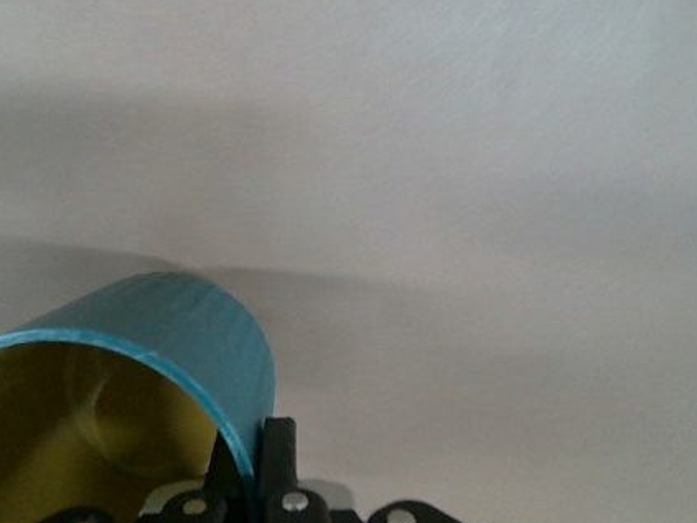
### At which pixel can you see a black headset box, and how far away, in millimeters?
no black headset box in this image

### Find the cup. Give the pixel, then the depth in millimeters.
<84, 439>, 205 millimetres

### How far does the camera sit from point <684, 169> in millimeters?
about 251 millimetres

